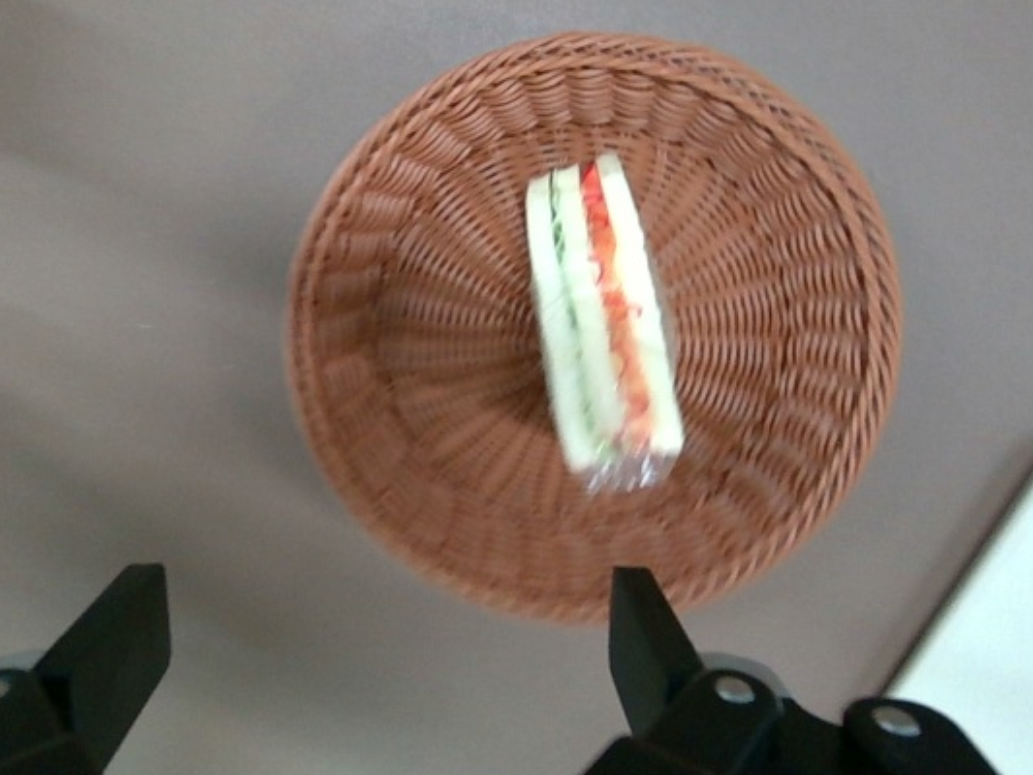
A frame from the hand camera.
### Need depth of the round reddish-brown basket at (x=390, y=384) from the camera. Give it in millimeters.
416 mm.

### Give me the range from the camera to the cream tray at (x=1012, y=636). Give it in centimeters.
43.2 cm.

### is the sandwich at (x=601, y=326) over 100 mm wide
No.

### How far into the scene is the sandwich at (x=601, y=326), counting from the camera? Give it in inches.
12.4 in.

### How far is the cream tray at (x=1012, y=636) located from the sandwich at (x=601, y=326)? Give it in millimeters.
337 mm.

